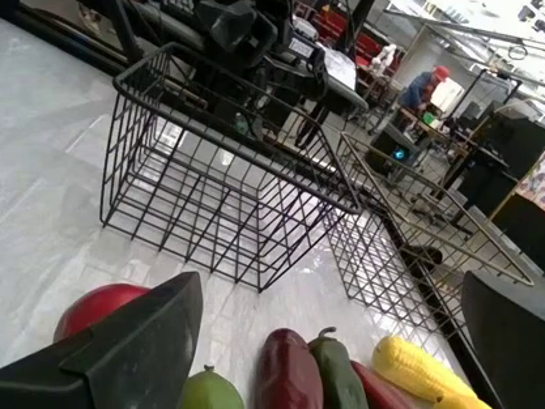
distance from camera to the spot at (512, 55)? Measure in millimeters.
4573
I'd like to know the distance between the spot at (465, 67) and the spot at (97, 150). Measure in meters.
5.016
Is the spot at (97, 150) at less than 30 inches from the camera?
Yes.
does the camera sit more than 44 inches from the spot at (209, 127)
No.
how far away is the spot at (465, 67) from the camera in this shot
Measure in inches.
183.9
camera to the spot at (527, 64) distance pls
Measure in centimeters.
456.1
